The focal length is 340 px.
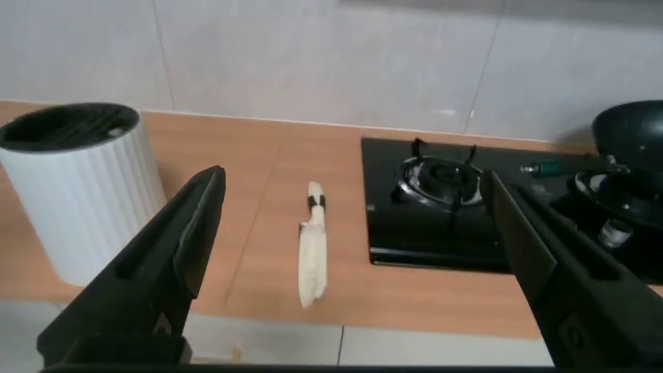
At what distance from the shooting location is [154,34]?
31.94 inches

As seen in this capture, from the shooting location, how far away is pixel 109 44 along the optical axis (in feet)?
2.726

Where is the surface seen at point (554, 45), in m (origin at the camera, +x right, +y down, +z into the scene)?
(0.532, -0.329, 0.789)

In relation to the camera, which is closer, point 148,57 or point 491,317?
point 491,317

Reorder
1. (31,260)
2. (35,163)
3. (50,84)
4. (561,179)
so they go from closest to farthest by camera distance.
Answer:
(35,163) → (31,260) → (561,179) → (50,84)

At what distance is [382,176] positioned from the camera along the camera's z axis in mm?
669

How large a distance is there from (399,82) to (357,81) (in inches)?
4.15

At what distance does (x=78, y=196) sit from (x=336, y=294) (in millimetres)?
328

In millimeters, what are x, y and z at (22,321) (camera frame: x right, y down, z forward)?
(-447, 200, 484)

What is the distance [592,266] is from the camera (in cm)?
8.0

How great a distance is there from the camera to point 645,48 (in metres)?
0.774

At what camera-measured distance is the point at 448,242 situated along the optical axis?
1.746 feet

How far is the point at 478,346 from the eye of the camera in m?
0.416

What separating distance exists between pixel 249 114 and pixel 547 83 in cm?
77.5

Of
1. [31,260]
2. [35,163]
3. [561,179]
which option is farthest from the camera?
[561,179]

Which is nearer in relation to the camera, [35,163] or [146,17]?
[35,163]

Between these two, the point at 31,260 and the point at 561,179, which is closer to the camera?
the point at 31,260

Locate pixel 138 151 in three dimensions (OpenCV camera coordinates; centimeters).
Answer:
(-24.1, -4.1, 42.2)

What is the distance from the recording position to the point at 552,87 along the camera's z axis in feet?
2.793

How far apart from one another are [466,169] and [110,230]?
61.3 centimetres

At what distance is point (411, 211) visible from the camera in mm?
587

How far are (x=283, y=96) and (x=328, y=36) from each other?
193 mm

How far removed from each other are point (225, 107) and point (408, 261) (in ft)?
2.172
